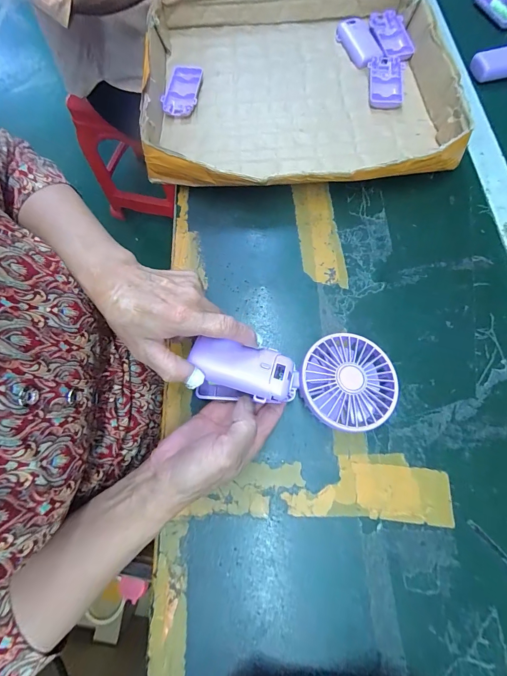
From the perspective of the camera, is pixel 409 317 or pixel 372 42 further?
pixel 372 42

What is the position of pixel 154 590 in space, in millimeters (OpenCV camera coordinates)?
(-84, 207, 312)

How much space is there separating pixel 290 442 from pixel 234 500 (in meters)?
0.073

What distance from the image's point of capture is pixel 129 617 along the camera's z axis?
971 millimetres

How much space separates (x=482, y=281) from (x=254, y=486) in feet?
1.093

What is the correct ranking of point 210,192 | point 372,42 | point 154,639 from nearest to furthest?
1. point 154,639
2. point 210,192
3. point 372,42

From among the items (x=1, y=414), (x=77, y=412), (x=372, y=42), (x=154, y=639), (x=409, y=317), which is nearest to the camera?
(x=1, y=414)

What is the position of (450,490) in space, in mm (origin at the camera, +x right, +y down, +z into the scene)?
(180, 132, 325)

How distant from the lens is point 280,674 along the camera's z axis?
0.296 meters

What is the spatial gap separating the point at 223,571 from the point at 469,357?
1.029 feet

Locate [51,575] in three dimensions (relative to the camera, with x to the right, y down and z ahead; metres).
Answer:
(-0.155, 0.174, 0.277)

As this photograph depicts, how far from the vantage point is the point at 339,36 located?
46.4 cm

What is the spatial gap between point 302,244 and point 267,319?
0.105 meters

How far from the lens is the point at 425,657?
30.3 centimetres

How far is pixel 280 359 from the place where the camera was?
0.297m

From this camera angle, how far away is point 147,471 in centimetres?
28.5

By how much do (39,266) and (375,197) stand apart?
38.2 centimetres

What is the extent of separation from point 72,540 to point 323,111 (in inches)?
22.38

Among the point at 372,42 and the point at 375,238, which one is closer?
the point at 375,238

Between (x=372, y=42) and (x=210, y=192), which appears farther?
(x=372, y=42)

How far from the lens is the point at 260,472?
33.1 cm

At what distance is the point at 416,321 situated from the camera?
14.17 inches

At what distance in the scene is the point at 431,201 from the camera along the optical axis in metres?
0.395
